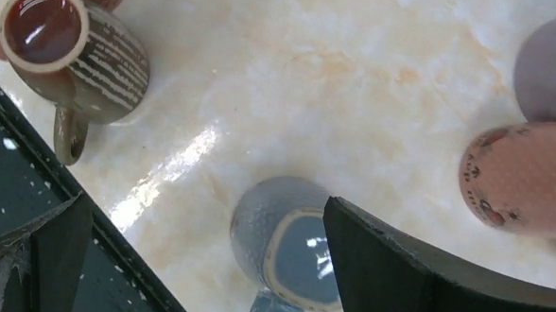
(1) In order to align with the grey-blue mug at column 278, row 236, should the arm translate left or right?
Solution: Right.
